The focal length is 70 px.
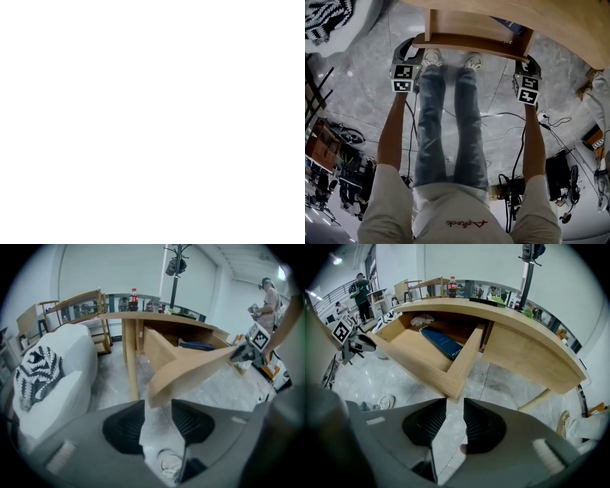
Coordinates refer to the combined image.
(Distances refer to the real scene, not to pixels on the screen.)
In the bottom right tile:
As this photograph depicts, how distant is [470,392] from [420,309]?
0.477m

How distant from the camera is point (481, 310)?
10.0 cm

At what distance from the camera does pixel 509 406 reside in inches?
14.39

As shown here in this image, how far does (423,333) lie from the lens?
21.2 cm

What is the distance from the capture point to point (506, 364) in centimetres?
16.9

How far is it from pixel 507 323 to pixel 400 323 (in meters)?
0.359

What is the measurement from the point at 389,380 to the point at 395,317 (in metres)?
0.577

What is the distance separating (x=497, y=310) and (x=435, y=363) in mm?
183

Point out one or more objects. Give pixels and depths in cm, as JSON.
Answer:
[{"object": "blue book", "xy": [441, 343], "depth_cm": 17.1}]

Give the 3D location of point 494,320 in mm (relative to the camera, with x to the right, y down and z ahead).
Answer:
(65, -67, 101)

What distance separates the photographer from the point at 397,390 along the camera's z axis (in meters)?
0.413

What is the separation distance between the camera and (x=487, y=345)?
0.536 ft

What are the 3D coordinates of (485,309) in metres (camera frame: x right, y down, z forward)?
(0.050, -0.085, 0.097)

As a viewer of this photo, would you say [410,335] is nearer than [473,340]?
No

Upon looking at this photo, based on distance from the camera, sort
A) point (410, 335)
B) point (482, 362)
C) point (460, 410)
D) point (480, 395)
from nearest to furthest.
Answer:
point (410, 335)
point (460, 410)
point (480, 395)
point (482, 362)

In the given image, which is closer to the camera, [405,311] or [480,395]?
[405,311]

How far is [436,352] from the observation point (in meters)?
0.176

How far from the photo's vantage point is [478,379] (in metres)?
0.499
